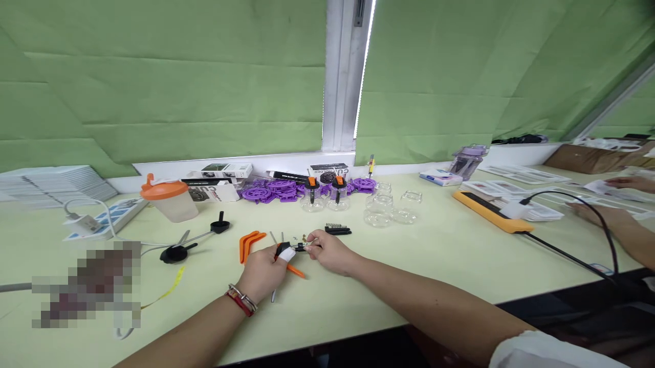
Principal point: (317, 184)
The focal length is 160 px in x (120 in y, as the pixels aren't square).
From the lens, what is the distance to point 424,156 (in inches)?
29.66

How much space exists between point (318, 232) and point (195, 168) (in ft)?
1.623

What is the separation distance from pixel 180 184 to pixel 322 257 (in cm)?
43.3

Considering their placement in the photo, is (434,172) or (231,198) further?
(434,172)

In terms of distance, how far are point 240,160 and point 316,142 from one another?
1.022 feet

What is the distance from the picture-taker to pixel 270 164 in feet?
2.113

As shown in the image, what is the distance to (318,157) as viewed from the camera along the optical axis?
672mm

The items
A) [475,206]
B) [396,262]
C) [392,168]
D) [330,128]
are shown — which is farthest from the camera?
[392,168]

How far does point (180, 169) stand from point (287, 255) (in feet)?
1.762

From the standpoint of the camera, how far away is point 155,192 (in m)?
0.400

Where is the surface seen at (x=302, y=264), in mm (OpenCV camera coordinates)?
(-31, 215, 330)

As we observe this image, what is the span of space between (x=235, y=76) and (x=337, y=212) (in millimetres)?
604

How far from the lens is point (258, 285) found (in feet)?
0.799

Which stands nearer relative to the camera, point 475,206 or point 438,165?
point 475,206

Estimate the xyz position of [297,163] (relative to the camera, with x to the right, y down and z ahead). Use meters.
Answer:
(-0.083, -0.111, 0.666)

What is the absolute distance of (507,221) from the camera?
435mm

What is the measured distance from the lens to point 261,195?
22.22 inches

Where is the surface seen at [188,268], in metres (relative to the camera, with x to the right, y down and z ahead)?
(-0.253, 0.220, 0.319)

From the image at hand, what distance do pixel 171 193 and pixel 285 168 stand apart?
367mm

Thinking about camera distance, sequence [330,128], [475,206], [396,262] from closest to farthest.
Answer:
1. [396,262]
2. [475,206]
3. [330,128]

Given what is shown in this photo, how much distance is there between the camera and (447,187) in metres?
0.653

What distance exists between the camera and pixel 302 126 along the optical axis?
0.612 metres
